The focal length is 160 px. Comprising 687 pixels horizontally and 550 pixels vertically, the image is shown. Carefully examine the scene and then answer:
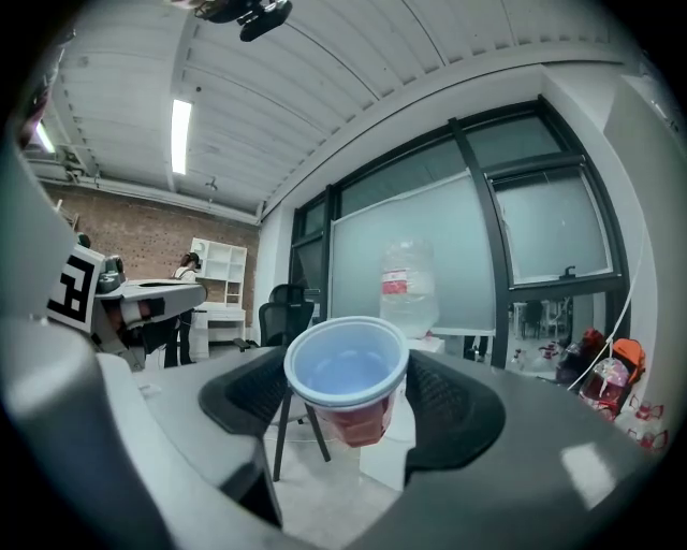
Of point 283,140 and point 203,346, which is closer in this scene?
point 283,140

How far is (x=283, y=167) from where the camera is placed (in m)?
2.040

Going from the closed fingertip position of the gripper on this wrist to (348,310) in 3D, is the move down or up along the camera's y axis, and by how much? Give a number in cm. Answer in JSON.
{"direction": "down", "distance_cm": 38.1}

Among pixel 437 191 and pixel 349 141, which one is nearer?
pixel 437 191

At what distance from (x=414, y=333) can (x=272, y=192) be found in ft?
10.045

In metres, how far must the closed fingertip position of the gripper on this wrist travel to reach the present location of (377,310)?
1.425

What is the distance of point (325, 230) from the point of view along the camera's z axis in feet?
6.511

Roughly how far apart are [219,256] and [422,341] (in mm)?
3235

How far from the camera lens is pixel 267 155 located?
5.839ft

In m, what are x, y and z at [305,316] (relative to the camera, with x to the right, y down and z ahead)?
(-0.347, 0.393, 1.336)

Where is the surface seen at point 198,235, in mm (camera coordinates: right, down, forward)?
(-2727, -641, 2340)

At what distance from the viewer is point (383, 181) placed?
167.3cm

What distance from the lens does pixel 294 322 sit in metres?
1.260

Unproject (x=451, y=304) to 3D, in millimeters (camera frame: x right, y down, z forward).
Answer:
(758, 245, 1031)

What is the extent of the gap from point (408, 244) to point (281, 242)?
229.1 cm

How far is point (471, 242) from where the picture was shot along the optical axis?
973mm

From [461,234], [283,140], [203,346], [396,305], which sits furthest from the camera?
[203,346]

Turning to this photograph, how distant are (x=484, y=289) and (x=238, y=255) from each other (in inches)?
136.75

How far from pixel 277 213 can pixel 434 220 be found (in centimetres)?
250.2

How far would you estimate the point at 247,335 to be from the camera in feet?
8.985

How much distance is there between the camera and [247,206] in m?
2.955

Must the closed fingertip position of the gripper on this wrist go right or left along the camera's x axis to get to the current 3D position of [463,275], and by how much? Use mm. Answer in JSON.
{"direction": "right", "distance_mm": 835}

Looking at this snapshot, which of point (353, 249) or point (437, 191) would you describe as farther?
point (353, 249)

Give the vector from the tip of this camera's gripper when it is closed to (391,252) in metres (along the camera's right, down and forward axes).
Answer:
(0.208, -0.131, 0.591)

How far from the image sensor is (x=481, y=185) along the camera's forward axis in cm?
85.3

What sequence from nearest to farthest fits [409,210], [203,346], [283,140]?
[409,210] < [283,140] < [203,346]

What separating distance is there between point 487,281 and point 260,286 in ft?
10.329
